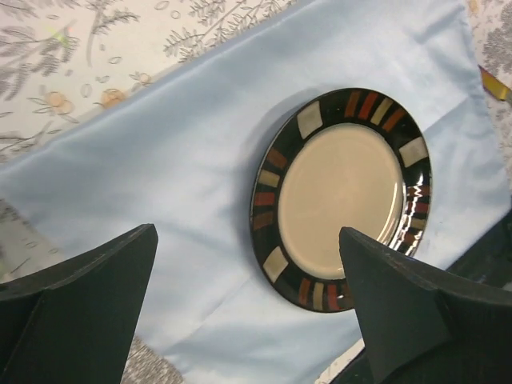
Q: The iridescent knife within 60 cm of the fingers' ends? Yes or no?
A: yes
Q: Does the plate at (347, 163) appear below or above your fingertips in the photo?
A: above
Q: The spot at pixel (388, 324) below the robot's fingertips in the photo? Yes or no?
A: yes
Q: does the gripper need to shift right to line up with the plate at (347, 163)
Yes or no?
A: yes
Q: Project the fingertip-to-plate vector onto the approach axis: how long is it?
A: roughly 14.6 cm
